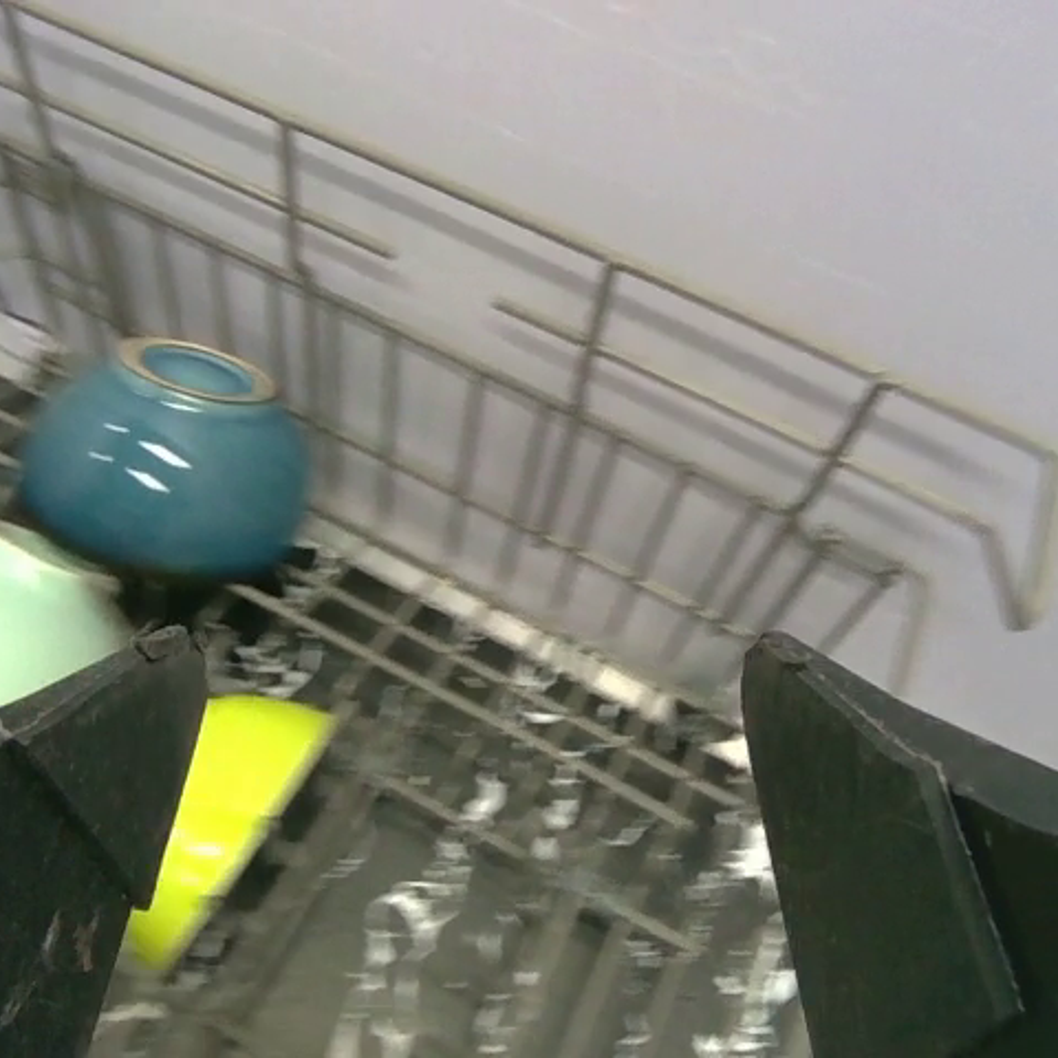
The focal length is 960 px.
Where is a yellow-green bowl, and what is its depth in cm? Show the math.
Position in the image: (265, 732)
Edge pixels: (148, 963), (280, 699)
Span in the image = sqrt((280 - 148)^2 + (963 - 699)^2) = 295 px
True span ≈ 9.2 cm
Distance = focal length * true span / span in the image = 960 * 9.2 / 295 = 29.9 cm
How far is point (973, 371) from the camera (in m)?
0.285
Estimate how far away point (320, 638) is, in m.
0.456
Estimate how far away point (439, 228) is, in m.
0.339
